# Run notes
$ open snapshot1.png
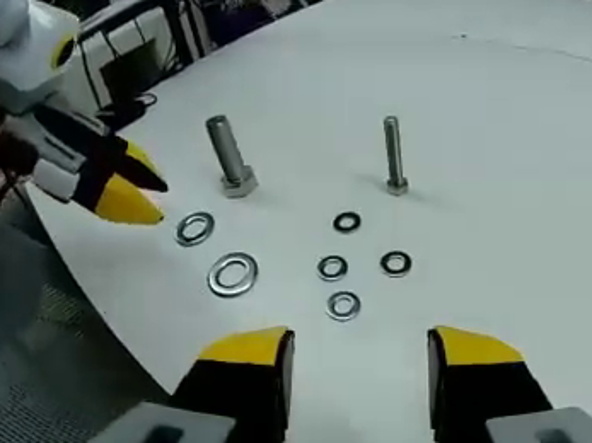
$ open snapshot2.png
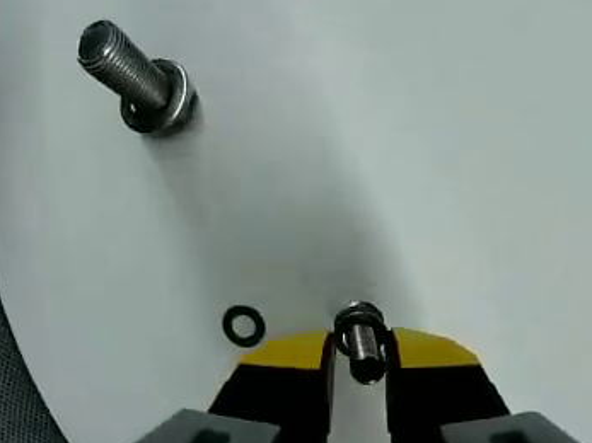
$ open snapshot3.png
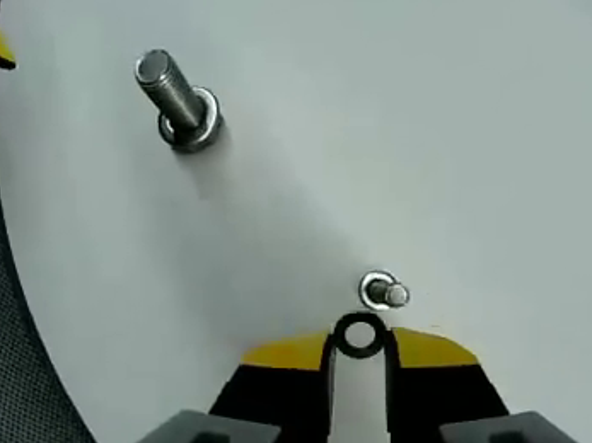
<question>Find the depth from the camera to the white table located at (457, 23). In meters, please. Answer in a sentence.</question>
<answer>The white table located at (457, 23) sits 0.205 metres from the camera.</answer>
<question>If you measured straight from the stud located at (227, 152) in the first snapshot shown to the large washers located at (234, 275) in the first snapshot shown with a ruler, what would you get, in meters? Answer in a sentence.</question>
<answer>The 3D distance between the stud located at (227, 152) in the first snapshot shown and the large washers located at (234, 275) in the first snapshot shown comes to 0.102 metres.</answer>
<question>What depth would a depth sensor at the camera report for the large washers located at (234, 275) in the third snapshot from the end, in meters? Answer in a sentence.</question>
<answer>The depth of the large washers located at (234, 275) in the third snapshot from the end is 0.245 metres.</answer>
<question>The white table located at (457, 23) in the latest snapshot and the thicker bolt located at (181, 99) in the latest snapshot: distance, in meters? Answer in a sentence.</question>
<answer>The direct distance between the white table located at (457, 23) in the latest snapshot and the thicker bolt located at (181, 99) in the latest snapshot works out to 0.192 metres.</answer>
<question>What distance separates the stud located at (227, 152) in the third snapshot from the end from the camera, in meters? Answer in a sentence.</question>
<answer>The camera sees the stud located at (227, 152) in the third snapshot from the end at a depth of 0.287 metres.</answer>
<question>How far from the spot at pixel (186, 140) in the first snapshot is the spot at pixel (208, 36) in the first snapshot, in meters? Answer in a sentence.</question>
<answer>The straight-line distance between the spot at pixel (208, 36) in the first snapshot and the spot at pixel (186, 140) in the first snapshot is 2.276 metres.</answer>
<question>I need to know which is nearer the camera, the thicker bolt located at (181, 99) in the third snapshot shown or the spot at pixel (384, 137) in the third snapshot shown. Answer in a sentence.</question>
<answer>Of the thicker bolt located at (181, 99) in the third snapshot shown and the spot at pixel (384, 137) in the third snapshot shown, the one in front from the camera's view is the thicker bolt located at (181, 99) in the third snapshot shown.</answer>
